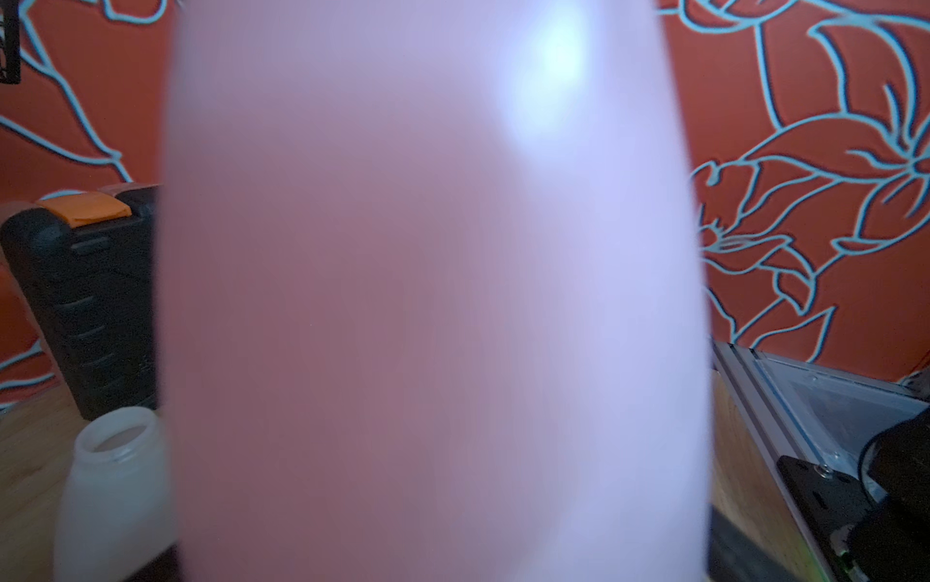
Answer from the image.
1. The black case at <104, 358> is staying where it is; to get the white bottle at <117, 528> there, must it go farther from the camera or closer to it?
Farther.
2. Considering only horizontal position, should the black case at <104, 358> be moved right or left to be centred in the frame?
Right.
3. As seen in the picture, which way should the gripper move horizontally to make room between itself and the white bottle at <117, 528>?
Right.
